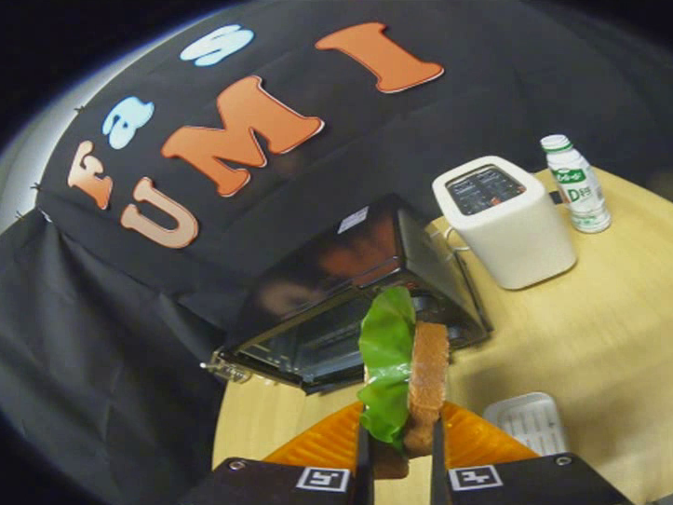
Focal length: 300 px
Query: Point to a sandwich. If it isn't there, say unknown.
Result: (426,383)
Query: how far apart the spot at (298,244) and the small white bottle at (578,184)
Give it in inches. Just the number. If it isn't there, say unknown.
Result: 27.4
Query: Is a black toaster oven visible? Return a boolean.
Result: True
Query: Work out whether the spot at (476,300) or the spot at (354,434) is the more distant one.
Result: spot at (476,300)
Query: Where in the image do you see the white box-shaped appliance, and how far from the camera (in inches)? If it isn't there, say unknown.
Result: (509,225), 11.6 inches
